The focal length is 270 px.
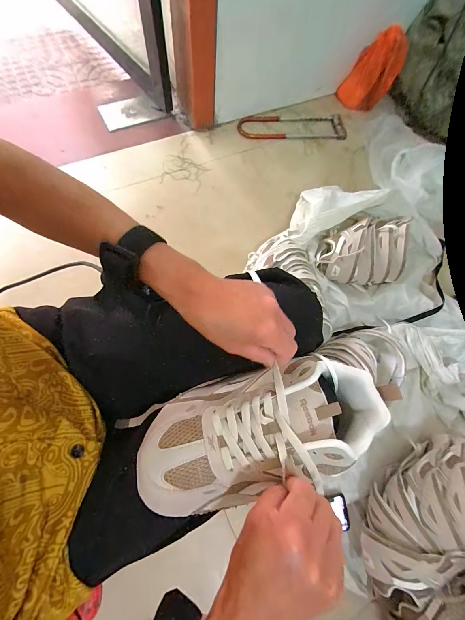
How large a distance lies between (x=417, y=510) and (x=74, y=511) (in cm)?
58.8

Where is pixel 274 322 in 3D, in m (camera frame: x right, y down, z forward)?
(0.035, 0.011, 0.225)

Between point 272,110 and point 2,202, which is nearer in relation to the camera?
point 2,202

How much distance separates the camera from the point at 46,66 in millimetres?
1096

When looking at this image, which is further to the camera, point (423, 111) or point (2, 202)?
point (423, 111)

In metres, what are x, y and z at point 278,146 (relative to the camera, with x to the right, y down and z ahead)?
(0.158, -0.555, 0.929)

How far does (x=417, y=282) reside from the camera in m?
0.770

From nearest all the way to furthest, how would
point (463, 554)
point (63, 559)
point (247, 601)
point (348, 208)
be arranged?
point (247, 601)
point (63, 559)
point (463, 554)
point (348, 208)

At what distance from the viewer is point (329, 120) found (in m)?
1.023

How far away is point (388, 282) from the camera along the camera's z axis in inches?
29.12

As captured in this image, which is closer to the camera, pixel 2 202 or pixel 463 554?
pixel 2 202

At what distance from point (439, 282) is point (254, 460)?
0.821 meters

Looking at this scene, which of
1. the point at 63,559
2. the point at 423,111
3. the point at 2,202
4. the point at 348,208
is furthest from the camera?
the point at 423,111

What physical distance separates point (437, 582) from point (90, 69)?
182.4 cm

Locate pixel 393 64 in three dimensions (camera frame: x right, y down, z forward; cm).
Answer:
(54.5, -82.9, 92.0)

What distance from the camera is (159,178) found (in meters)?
0.881

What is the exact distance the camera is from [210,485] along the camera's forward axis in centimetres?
25.5

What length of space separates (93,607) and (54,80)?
1.656 m

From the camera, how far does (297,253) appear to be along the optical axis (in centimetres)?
66.8

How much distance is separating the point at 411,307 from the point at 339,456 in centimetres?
62.6

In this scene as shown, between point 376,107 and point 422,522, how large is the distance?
50.44 inches

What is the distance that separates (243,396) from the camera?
0.278 meters

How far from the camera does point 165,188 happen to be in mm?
870
